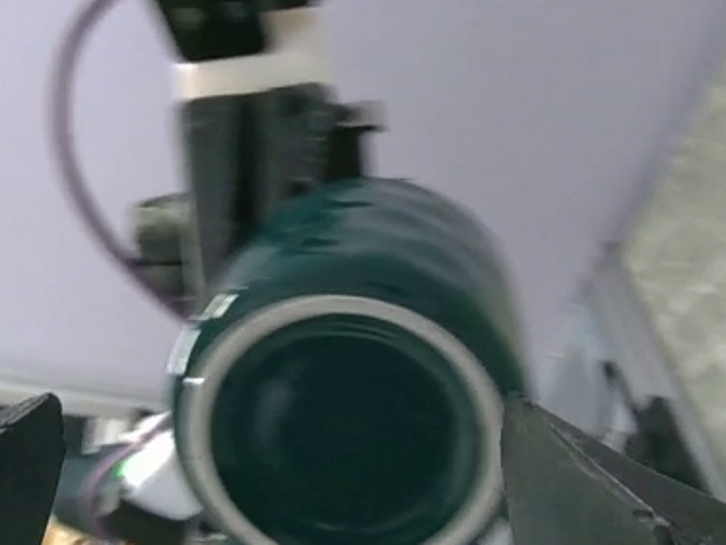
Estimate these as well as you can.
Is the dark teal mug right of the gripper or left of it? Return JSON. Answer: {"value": "right"}
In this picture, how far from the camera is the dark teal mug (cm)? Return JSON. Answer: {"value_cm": 16}
